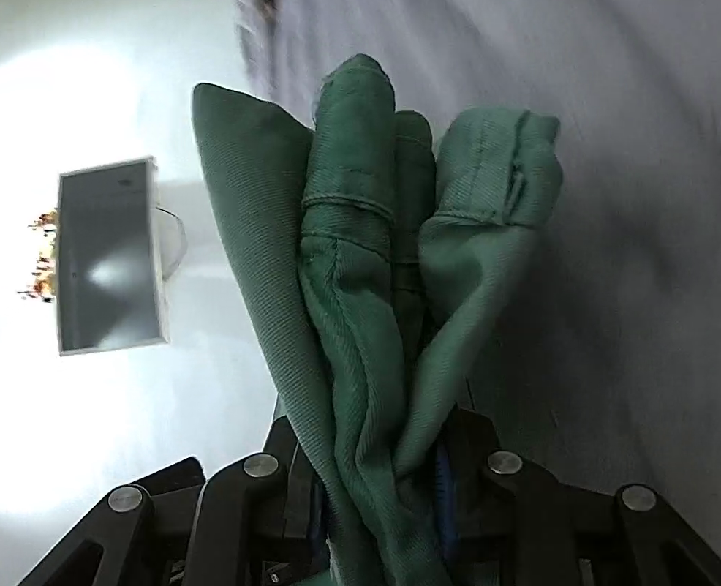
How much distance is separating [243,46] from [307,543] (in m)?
0.91

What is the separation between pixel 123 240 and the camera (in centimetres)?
138.7

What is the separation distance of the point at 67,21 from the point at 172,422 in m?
1.80

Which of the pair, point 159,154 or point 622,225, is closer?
point 622,225

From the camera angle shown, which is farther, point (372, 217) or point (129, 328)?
point (129, 328)

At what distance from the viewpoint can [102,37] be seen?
149.1cm

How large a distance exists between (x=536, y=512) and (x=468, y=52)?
0.582 ft

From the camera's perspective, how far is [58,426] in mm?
1266

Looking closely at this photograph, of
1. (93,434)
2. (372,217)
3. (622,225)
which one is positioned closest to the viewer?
(372,217)

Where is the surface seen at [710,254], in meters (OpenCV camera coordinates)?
(0.089, -0.008, 0.089)

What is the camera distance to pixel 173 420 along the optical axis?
4.536ft

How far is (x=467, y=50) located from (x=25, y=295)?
5.551 feet

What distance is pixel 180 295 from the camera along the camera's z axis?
1465mm

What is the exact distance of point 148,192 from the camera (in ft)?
4.72

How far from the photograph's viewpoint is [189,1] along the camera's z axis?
1.60 metres

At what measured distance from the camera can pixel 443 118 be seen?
0.665ft

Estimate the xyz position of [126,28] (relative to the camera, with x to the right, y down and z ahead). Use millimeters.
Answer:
(-1040, -1126, 1520)

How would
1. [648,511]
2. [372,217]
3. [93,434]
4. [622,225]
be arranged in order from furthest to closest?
[93,434] > [622,225] > [372,217] > [648,511]

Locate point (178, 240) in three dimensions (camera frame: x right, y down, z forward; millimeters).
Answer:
(-641, -178, 1491)

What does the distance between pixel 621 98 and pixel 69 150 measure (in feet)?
6.02

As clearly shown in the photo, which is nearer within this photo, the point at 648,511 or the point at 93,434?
the point at 648,511

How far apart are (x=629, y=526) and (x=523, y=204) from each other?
6.7 centimetres

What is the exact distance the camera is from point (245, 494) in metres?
0.08
